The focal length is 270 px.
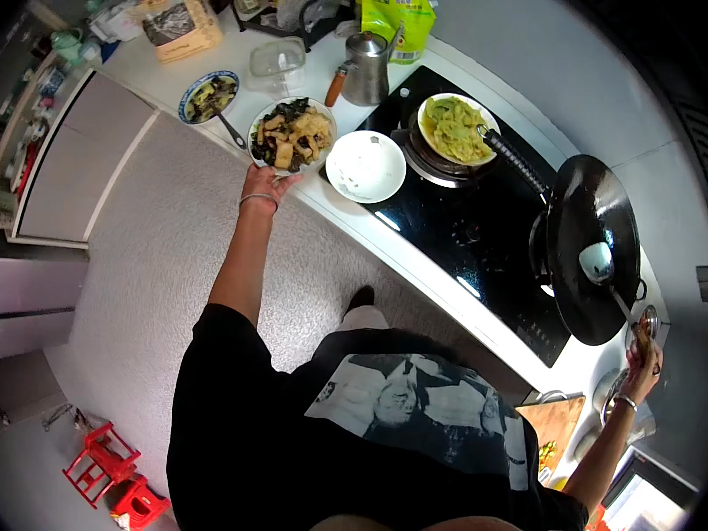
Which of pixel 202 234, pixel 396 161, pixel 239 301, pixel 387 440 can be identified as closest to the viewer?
pixel 387 440

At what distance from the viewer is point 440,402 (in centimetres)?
23.6

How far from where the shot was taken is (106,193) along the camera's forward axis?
4.387 ft

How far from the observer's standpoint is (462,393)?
246 mm

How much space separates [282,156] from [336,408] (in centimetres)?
41.3

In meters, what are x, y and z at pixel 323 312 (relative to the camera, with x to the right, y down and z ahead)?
(-0.155, 0.238, 1.353)

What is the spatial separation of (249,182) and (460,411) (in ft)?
1.502

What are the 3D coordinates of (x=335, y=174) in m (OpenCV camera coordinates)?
(-0.035, -0.178, 0.511)

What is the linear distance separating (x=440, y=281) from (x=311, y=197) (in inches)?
12.63

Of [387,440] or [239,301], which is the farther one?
[239,301]

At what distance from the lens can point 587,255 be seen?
0.463m

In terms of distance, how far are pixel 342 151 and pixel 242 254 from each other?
0.288 meters

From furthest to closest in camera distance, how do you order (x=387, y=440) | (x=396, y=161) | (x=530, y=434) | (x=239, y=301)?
(x=396, y=161) → (x=239, y=301) → (x=530, y=434) → (x=387, y=440)

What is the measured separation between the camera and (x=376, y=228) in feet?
1.822

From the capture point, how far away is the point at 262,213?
42.4 cm

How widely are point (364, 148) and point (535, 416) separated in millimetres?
779

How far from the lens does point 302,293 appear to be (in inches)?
53.42

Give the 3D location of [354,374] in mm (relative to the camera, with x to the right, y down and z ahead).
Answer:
(1, 110, 262)

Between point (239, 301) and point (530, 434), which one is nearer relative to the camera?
point (530, 434)

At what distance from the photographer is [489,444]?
18.0 centimetres

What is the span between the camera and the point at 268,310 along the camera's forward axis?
1345 millimetres

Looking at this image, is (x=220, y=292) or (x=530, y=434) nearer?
(x=530, y=434)

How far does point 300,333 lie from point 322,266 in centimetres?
36.1
